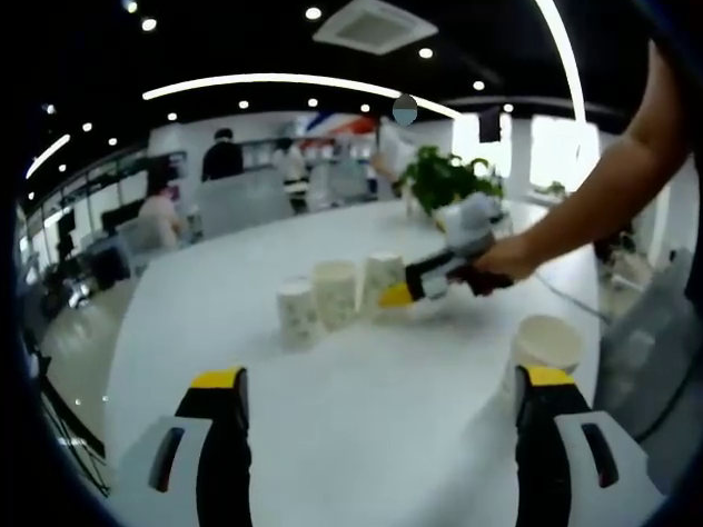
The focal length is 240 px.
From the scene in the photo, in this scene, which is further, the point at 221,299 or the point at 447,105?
the point at 447,105

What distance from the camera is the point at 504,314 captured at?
1.082 feet

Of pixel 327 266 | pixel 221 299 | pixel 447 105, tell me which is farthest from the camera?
pixel 447 105

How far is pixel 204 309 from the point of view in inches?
15.90

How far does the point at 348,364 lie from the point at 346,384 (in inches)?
1.29

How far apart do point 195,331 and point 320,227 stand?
64.6cm

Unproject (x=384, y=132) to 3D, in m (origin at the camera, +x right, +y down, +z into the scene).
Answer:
(0.205, -0.893, 1.437)

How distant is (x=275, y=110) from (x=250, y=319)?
5.23 m

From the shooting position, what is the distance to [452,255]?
0.33 metres

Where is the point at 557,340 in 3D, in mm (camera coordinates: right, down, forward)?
(185, 70, 146)

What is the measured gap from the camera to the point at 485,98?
10.940ft

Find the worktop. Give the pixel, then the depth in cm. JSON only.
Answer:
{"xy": [363, 440], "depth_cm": 17.8}

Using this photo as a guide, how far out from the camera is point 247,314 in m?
0.39

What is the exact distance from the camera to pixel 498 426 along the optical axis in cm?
16.1

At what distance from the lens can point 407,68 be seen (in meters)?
3.05

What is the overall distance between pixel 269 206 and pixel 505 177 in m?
5.27

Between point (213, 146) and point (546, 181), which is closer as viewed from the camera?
point (213, 146)

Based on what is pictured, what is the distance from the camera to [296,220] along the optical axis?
1.06m
